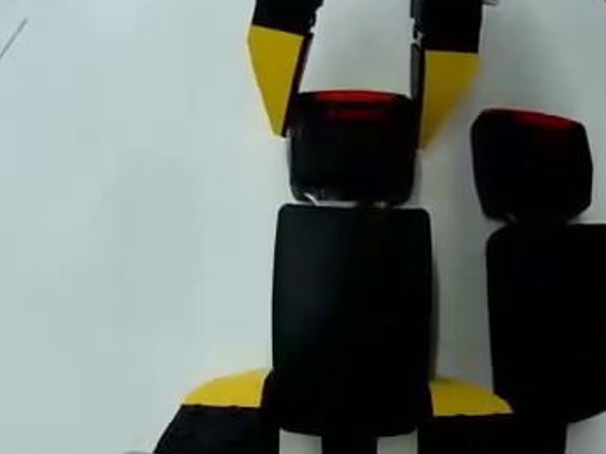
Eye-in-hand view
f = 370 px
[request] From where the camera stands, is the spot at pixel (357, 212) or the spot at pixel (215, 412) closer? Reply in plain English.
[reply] The spot at pixel (215, 412) is closer to the camera.
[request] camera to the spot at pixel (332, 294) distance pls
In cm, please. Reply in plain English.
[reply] Depth: 11.3 cm.
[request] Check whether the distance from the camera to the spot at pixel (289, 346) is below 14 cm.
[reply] Yep
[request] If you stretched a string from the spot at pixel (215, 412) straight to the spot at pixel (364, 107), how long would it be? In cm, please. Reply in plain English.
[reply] ~12.1 cm
